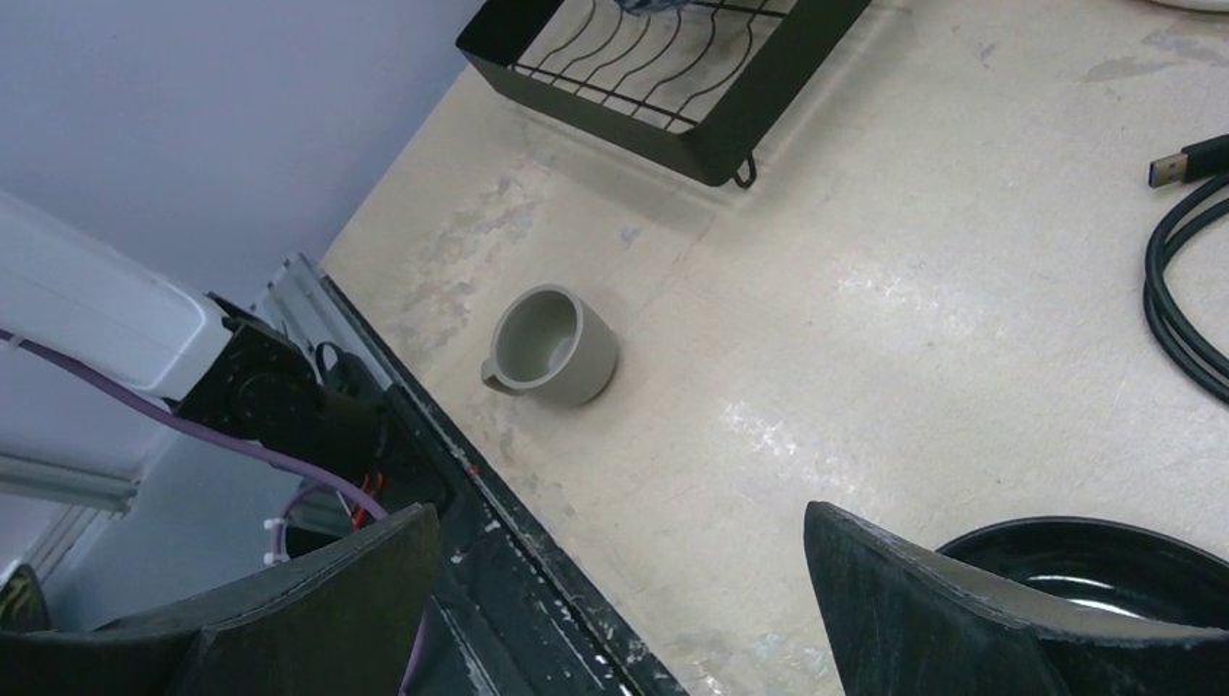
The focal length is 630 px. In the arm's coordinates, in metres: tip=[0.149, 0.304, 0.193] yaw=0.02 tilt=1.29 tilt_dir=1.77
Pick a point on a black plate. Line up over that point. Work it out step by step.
Black plate: at (1103, 564)
Where the gripper would land: (825, 599)
Error right in the image ≈ 0.106 m
Error up in the image ≈ 0.003 m
Image right, in the arm's axes = (cos(yaw), sin(yaw)) = (cos(0.02), sin(0.02)) = (1.000, 0.020)
Image up, in the arm's axes = (-sin(yaw), cos(yaw)) = (-0.020, 1.000)
Move = error right × image right + error up × image up = 0.106 × (1.000, 0.020) + 0.003 × (-0.020, 1.000) = (0.106, 0.005) m
New position = tip + move = (0.149, 0.304) + (0.106, 0.005) = (0.255, 0.309) m
Length of the move = √(0.106² + 0.005²) = 0.106 m
Already lined up (within 0.02 m)? 0.106 ≥ 0.02, so no
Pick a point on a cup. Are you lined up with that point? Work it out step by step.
Cup: at (544, 322)
Where the gripper would land: (825, 599)
Error right in the image ≈ -0.140 m
Error up in the image ≈ 0.171 m
Image right, in the arm's axes = (cos(yaw), sin(yaw)) = (cos(0.02), sin(0.02)) = (1.000, 0.020)
Image up, in the arm's axes = (-sin(yaw), cos(yaw)) = (-0.020, 1.000)
Move = error right × image right + error up × image up = -0.140 × (1.000, 0.020) + 0.171 × (-0.020, 1.000) = (-0.143, 0.168) m
New position = tip + move = (0.149, 0.304) + (-0.143, 0.168) = (0.006, 0.472) m
Length of the move = √((-0.143)² + 0.168²) = 0.221 m
Lined up (within 0.02 m)? 0.221 ≥ 0.02, so no
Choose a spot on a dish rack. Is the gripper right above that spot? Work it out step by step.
Dish rack: at (676, 83)
Where the gripper would land: (825, 599)
Error right in the image ≈ -0.048 m
Error up in the image ≈ 0.362 m
Image right, in the arm's axes = (cos(yaw), sin(yaw)) = (cos(0.02), sin(0.02)) = (1.000, 0.020)
Image up, in the arm's axes = (-sin(yaw), cos(yaw)) = (-0.020, 1.000)
Move = error right × image right + error up × image up = -0.048 × (1.000, 0.020) + 0.362 × (-0.020, 1.000) = (-0.055, 0.361) m
New position = tip + move = (0.149, 0.304) + (-0.055, 0.361) = (0.094, 0.665) m
Length of the move = √((-0.055)² + 0.361²) = 0.365 m
Lined up (within 0.02 m)? 0.365 ≥ 0.02, so no
